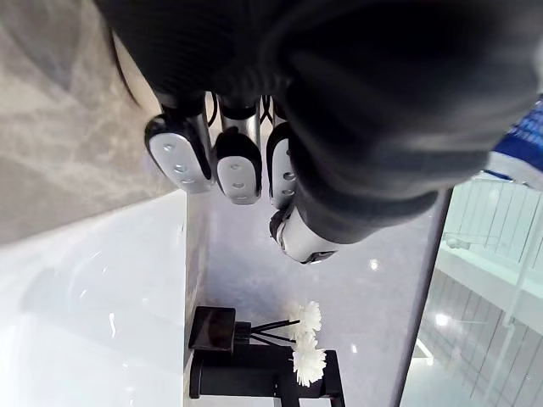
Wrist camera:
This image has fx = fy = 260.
For this image, determine the depth of the spot at <160, 42>. I need it in cm. No need to be exact.
around 6 centimeters
What's the distance from my viewpoint to the spot at <293, 118>? I need it in cm. No need to be exact.
around 6 centimeters
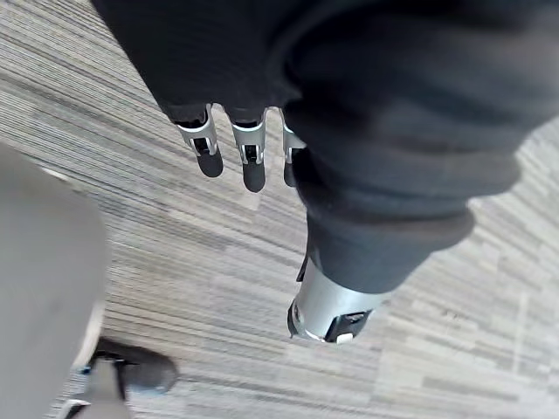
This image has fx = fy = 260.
For this image, determine the depth of the spot at <132, 163>. I need it in cm. No need to be exact.
around 51 centimeters
What's the distance from my viewpoint to the spot at <380, 406>? I need it in cm. No need to be exact.
around 73 centimeters
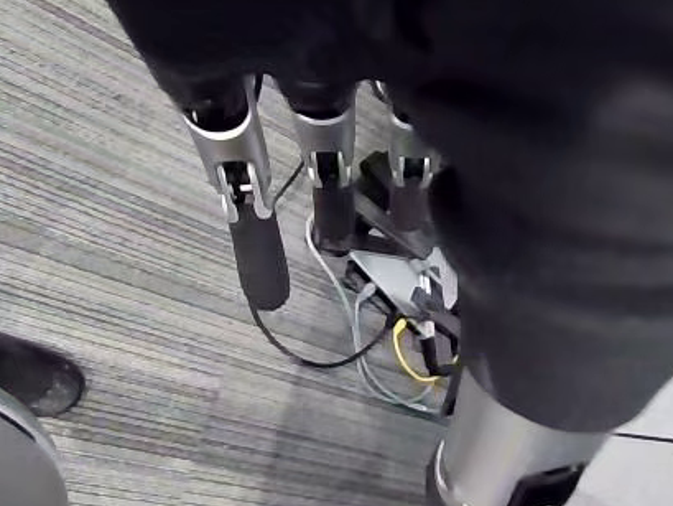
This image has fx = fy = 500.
For this image, determine the depth of the spot at <502, 337>. I need it in cm. No need to be exact.
around 7 centimeters
What's the distance from my viewpoint to the spot at <301, 45>? I need it in cm. No need to be exact.
around 7 centimeters
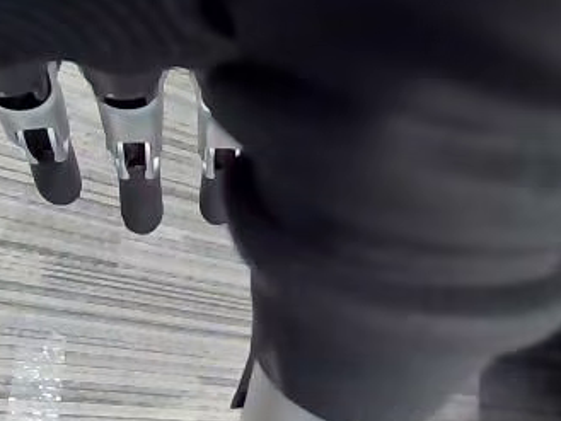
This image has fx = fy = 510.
For this image, determine the depth of the spot at <40, 69>. I need it in cm. No need to be exact.
around 10 centimeters
What's the distance from my viewpoint to the spot at <48, 92>? I need it in cm. No need to be exact.
around 12 centimeters
